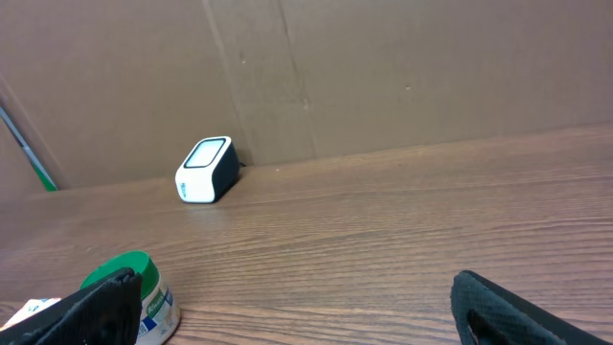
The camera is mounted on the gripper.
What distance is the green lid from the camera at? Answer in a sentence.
The camera is 31.4 centimetres from the green lid.
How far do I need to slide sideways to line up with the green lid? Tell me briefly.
17.2 centimetres left, more or less.
